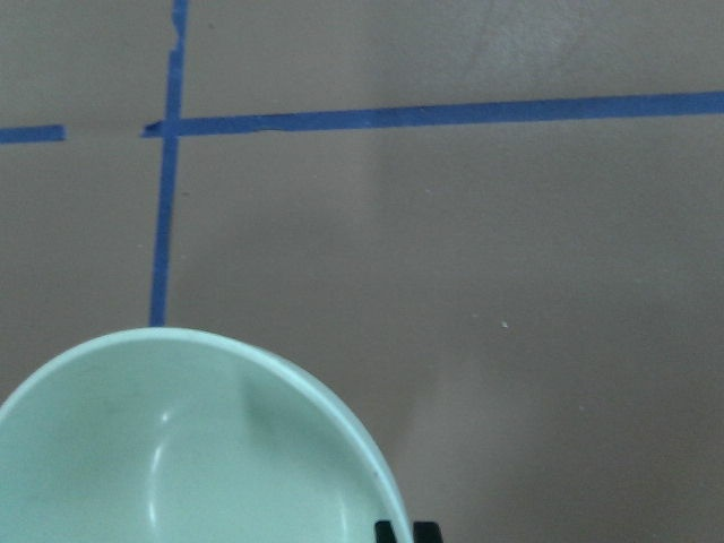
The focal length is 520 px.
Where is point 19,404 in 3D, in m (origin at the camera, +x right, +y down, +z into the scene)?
(-0.116, 0.046, 0.177)

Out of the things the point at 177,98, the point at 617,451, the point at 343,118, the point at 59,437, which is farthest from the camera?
the point at 177,98

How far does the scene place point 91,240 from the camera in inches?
11.78

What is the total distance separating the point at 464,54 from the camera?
0.258m

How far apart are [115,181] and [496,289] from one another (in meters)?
0.219

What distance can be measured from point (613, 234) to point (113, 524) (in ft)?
0.782

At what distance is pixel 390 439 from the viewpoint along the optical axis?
9.82 inches

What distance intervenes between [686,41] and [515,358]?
0.534 feet

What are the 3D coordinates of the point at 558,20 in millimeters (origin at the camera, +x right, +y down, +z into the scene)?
(93, -119, 249)

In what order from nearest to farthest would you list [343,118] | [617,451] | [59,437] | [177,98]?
[59,437] → [617,451] → [343,118] → [177,98]

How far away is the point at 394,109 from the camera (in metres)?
0.264

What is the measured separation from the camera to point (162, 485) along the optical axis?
0.203m

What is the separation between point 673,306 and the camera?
227 millimetres

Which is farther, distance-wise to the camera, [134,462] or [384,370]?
[384,370]

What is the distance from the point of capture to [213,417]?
0.198 m

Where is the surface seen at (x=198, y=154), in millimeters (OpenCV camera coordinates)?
(-91, -63, 288)

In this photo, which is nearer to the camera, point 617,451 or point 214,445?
point 214,445

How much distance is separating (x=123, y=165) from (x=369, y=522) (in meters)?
0.233

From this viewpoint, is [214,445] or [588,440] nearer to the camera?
[214,445]

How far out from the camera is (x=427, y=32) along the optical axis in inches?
10.38

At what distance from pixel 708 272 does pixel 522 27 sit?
141mm

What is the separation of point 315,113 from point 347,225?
6.3 centimetres

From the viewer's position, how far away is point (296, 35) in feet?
0.919
